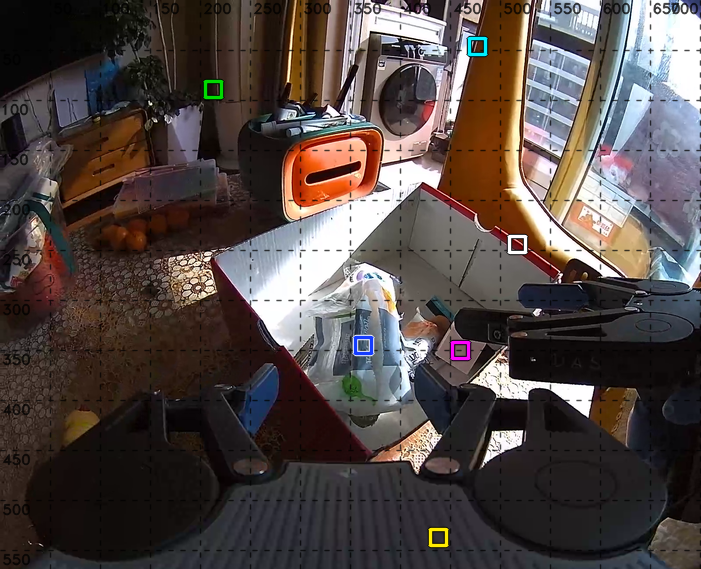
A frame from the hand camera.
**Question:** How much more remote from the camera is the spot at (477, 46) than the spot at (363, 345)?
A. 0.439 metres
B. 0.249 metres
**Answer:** B

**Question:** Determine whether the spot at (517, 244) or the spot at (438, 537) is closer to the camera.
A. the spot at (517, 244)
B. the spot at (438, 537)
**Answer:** B

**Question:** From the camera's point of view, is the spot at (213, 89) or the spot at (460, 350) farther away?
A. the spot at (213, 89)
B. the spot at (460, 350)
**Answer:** A

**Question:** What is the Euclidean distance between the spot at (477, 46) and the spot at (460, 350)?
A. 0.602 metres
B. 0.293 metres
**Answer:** A

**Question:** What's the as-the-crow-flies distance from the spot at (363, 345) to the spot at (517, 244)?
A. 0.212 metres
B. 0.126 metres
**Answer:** A

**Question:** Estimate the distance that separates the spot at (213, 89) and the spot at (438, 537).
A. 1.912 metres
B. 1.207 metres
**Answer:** A

